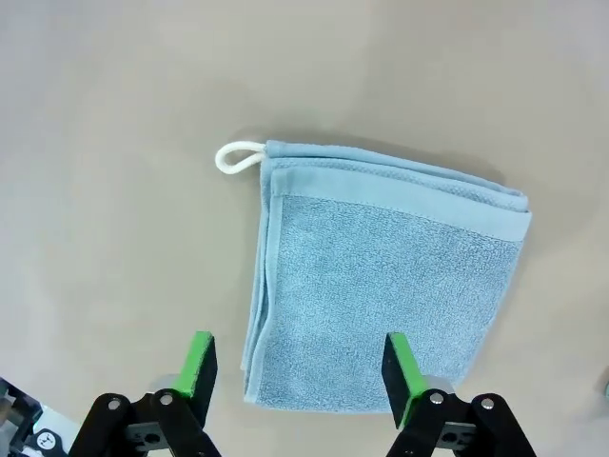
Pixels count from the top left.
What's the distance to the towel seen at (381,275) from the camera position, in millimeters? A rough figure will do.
212
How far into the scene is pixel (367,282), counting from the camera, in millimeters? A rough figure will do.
214
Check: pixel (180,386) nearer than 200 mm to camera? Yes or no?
yes
